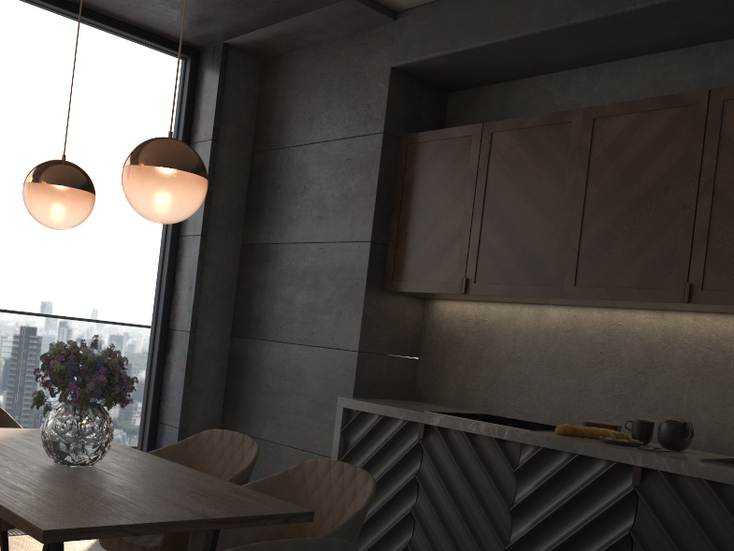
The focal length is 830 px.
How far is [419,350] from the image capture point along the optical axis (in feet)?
15.7

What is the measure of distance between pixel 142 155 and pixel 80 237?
113 inches

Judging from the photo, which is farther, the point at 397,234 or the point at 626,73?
the point at 397,234

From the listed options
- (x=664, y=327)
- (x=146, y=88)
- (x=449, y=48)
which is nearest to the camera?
(x=664, y=327)

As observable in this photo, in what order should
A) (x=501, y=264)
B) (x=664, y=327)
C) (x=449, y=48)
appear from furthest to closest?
(x=449, y=48)
(x=501, y=264)
(x=664, y=327)

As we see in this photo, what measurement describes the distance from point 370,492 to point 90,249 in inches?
118

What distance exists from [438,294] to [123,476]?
232 centimetres

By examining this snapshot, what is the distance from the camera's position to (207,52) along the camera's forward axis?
533 centimetres

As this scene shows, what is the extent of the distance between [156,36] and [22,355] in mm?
2104

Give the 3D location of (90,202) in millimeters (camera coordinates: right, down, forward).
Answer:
(-944, -248, 2806)

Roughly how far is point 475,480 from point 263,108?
287 cm

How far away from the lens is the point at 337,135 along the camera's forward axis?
483 centimetres

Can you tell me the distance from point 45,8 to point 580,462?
3.77 m

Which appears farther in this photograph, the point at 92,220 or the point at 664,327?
the point at 92,220

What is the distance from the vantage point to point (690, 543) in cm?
299

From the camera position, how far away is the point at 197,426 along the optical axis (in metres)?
5.14

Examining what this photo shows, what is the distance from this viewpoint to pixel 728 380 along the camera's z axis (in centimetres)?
355

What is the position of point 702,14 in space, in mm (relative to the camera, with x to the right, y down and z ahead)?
(1381, -1069, 3575)

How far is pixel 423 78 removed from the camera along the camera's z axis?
4721 millimetres

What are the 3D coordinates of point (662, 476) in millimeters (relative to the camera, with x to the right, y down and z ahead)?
(1097, 747, 3067)

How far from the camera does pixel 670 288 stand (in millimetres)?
3429

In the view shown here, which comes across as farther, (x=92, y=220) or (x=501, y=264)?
(x=92, y=220)

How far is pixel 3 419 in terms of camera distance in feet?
11.1
